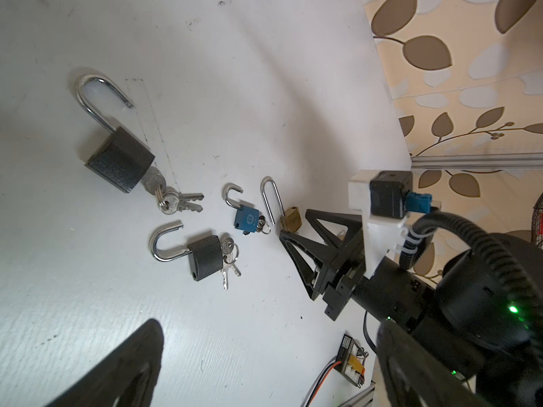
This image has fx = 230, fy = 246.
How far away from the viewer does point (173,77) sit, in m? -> The depth is 0.182 metres.
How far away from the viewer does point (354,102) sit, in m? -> The depth is 0.434 metres.
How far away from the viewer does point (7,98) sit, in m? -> The depth is 0.120 metres.
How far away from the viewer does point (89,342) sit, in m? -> The depth is 0.156 metres.
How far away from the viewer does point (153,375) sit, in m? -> The depth is 0.088 metres.
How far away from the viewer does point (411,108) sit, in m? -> The depth is 0.653 metres.
